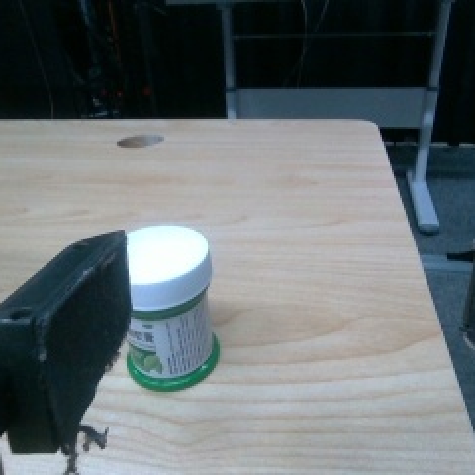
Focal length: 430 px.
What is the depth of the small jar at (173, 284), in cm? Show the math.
Real size ≈ 6.5 cm
Edges: (173, 226), (173, 390)
Size in the image = 390 − 226 = 164 px
Distance = focal length × real size ÷ size in the image = 430 × 6.5 ÷ 164 = 17.0 cm
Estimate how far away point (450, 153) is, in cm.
198.4
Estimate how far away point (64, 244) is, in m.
0.28
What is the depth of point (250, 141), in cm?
44.3
